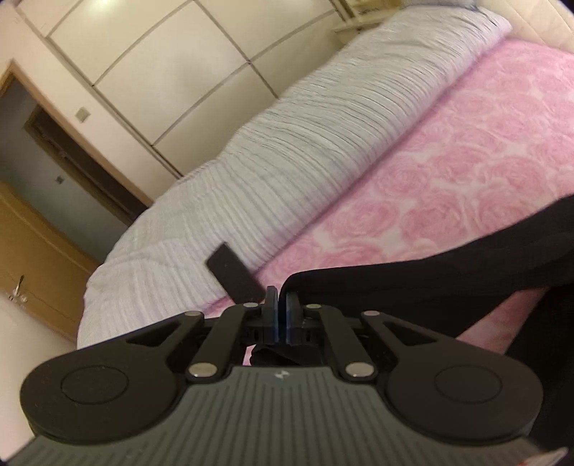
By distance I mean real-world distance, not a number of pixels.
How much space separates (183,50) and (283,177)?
1292 mm

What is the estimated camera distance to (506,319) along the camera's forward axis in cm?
26.5

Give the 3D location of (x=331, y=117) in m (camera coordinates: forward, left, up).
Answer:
(0.625, -0.111, 0.295)

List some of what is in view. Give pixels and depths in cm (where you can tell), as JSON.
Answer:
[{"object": "doorway", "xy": [54, 172]}, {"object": "pink rose-patterned blanket", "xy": [466, 151], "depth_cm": 47.3}, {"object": "black garment", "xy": [448, 272]}]

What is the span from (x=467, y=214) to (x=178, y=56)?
163.4cm

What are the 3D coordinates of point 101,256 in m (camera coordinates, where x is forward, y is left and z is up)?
(2.435, 2.031, -0.245)

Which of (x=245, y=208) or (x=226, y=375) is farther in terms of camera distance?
(x=245, y=208)

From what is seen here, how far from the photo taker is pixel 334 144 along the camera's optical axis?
1.919 ft

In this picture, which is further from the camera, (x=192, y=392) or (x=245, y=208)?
(x=245, y=208)

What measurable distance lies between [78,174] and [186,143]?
159.4 centimetres

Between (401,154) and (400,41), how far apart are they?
451mm

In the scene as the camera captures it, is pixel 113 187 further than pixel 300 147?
Yes

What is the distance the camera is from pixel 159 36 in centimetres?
112.6

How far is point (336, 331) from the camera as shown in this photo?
0.275 feet

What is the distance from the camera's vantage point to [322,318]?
0.314 feet

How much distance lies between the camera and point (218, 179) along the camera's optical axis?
75.9 cm

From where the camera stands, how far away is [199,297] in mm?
608

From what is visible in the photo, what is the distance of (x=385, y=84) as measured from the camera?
581 mm
